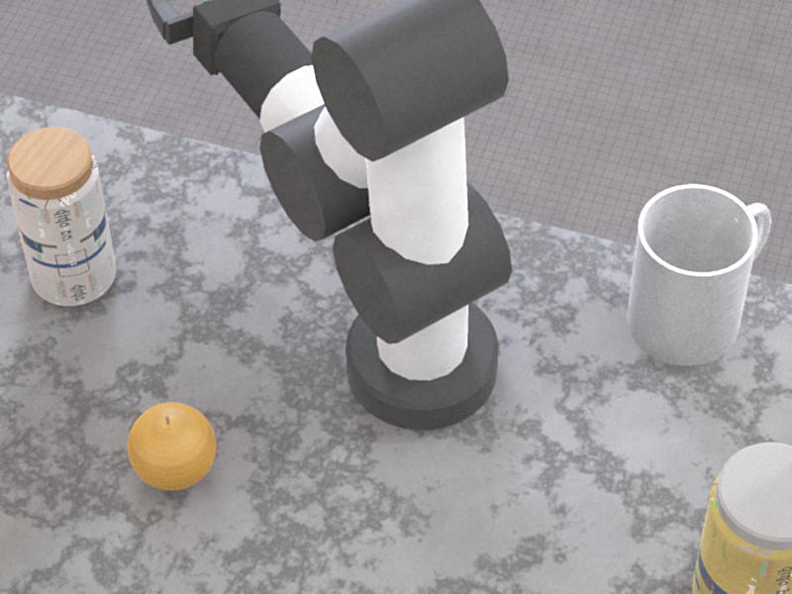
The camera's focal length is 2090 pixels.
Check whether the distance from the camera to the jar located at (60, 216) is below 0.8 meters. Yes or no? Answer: No.
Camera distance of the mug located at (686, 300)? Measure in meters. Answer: 1.58 meters.
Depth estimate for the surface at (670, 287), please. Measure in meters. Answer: 1.58 meters.
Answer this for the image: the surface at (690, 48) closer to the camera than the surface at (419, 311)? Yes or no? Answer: No.
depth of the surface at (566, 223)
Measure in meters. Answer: 2.94 meters.
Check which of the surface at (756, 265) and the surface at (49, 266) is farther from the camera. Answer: The surface at (756, 265).
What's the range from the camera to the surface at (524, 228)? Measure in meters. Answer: 1.74 meters.
